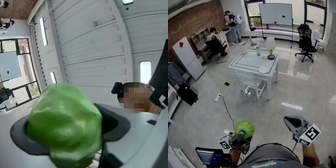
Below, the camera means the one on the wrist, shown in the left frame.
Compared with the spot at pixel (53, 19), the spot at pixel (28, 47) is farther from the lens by 3.3 feet.
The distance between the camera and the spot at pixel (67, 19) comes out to 4.7 feet.
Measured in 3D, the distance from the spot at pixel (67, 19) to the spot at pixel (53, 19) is 2.3 feet.
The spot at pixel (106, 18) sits 3.6 feet from the camera.
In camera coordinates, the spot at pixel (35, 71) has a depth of 10.1 feet.
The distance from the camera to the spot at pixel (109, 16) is 3.4 feet.
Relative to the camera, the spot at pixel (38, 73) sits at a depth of 10.3 feet.
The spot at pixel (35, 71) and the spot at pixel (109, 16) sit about 13.1 feet from each other.
